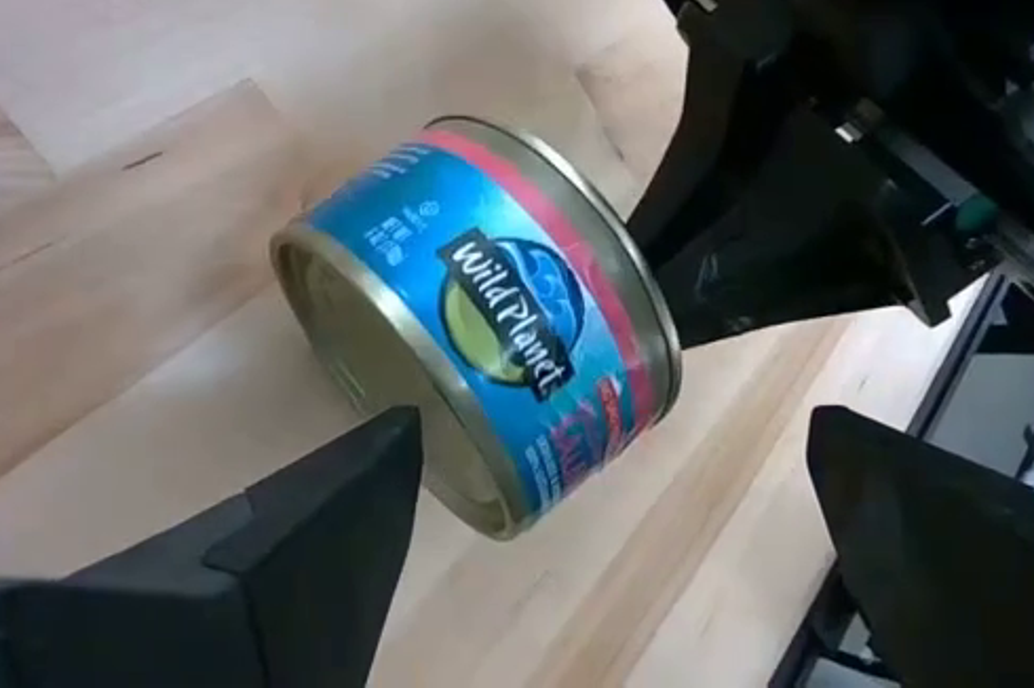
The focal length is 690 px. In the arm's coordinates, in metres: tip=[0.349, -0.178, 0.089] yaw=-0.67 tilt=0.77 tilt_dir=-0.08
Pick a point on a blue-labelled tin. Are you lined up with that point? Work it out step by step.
Blue-labelled tin: pixel (477, 359)
Spot straight below the gripper: (566, 426)
Offset right in the image ≈ -0.017 m
Offset up in the image ≈ 0.012 m
Image right, in the arm's axes = (cos(yaw), sin(yaw)) = (cos(-0.67), sin(-0.67)) = (0.784, -0.621)
Image up, in the arm's axes = (-sin(yaw), cos(yaw)) = (0.621, 0.784)
Move = offset right · image right + offset up · image up = -0.017 · (0.784, -0.621) + 0.012 · (0.621, 0.784) = (-0.006, 0.020) m
New position = tip + move = (0.349, -0.178) + (-0.006, 0.020) = (0.343, -0.158) m
Length of the move = √((-0.006)² + 0.020²) = 0.021 m
Lined up (within 0.02 m)? 0.021 ≥ 0.02, so no
